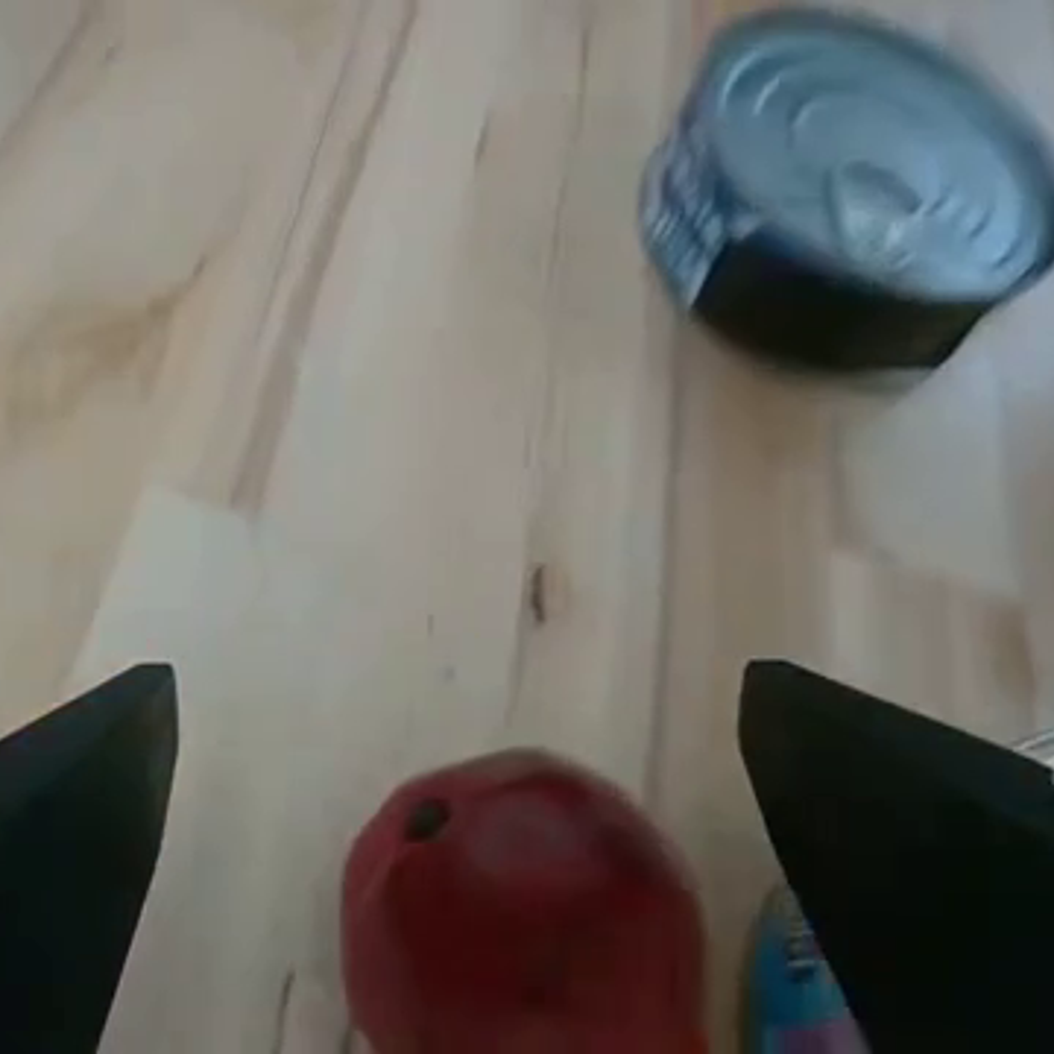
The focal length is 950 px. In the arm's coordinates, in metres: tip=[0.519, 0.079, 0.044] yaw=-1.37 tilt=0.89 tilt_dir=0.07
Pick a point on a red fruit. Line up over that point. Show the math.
Red fruit: pixel (525, 891)
Going straight down, the gripper lands at: (402, 808)
Gap right in the picture ≈ 0.007 m
Gap up in the picture ≈ -0.019 m
Picture right, in the arm's axes = (cos(yaw), sin(yaw)) = (cos(-1.37), sin(-1.37)) = (0.199, -0.980)
Picture up, in the arm's axes = (-sin(yaw), cos(yaw)) = (0.980, 0.199)
Move = gap right × picture right + gap up × picture up = 0.007 × (0.199, -0.980) + (-0.019) × (0.980, 0.199) = (-0.017, -0.011) m
New position = tip + move = (0.519, 0.079) + (-0.017, -0.011) = (0.502, 0.068) m
Distance to move = √((-0.017)² + (-0.011)²) = 0.02025 m
Already lined up (within 0.02 m)? 0.02025 ≥ 0.02, so no
